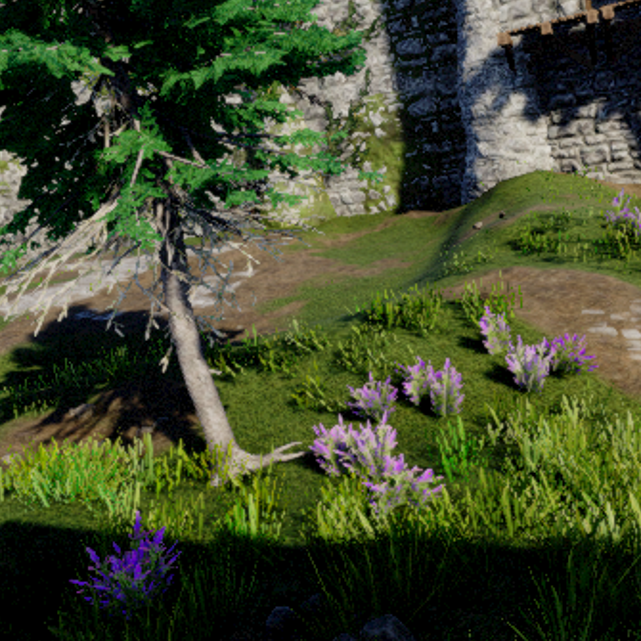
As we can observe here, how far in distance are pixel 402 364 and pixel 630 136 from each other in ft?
48.5

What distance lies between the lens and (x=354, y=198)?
26567 mm

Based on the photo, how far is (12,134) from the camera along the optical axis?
6200mm

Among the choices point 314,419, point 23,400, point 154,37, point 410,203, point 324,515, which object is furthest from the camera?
point 410,203

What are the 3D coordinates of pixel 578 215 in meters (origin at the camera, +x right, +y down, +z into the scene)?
(6.55, -2.66, 14.83)

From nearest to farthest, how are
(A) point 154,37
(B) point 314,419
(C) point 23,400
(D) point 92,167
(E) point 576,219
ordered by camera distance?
(A) point 154,37, (D) point 92,167, (B) point 314,419, (C) point 23,400, (E) point 576,219

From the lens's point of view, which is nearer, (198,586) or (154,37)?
(198,586)

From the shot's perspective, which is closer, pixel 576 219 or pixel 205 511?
pixel 205 511

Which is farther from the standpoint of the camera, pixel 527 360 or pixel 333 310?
pixel 333 310

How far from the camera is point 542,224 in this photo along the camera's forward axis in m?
14.2

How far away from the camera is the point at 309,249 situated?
75.6 ft

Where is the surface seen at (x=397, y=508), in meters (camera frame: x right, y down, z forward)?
(0.72, 1.64, 5.85)

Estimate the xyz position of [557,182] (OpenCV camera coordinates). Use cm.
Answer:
(757, -438, 1855)

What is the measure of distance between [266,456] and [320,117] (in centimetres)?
2080

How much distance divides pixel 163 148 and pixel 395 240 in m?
17.0

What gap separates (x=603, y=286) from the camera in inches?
409

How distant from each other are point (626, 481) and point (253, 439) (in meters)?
4.91

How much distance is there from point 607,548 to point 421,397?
4659 mm

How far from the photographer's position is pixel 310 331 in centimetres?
1073

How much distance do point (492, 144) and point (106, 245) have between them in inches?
656

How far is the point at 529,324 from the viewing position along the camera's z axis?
9.59 m

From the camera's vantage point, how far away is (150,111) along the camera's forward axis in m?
6.36

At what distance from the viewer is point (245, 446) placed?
8.51 meters
